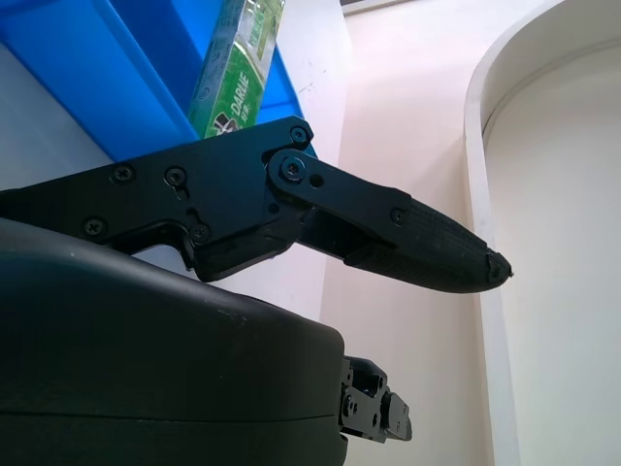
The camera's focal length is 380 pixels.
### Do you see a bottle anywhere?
no

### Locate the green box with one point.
(234, 83)

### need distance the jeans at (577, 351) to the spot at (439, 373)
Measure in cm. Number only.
no jeans in view

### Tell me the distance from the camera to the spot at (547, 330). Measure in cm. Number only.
68.7

